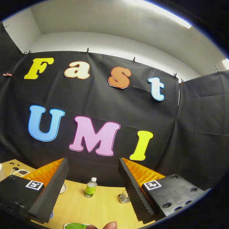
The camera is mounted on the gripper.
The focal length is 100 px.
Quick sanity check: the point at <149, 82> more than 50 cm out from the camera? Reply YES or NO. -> YES
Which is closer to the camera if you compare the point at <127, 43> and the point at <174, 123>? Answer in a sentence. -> Of the two, the point at <127, 43> and the point at <174, 123>, the one nearest the camera is the point at <174, 123>.
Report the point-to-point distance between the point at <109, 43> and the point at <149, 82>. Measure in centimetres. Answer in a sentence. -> The vector from the point at <109, 43> to the point at <149, 82> has a length of 86.9 cm.
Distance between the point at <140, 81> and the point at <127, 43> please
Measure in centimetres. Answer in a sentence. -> Going straight from the point at <140, 81> to the point at <127, 43> covers 88.5 cm.
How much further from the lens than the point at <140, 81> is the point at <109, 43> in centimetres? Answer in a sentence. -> The point at <109, 43> is farther from the camera than the point at <140, 81> by 19.5 cm.
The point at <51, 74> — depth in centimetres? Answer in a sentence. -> The distance between the lens and the point at <51, 74> is 79.4 cm.
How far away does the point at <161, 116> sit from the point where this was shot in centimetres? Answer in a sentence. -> The point at <161, 116> is at a depth of 90.7 cm.
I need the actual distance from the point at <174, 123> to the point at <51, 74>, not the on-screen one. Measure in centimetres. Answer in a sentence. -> The estimated distance from the point at <51, 74> to the point at <174, 123> is 131.9 cm.
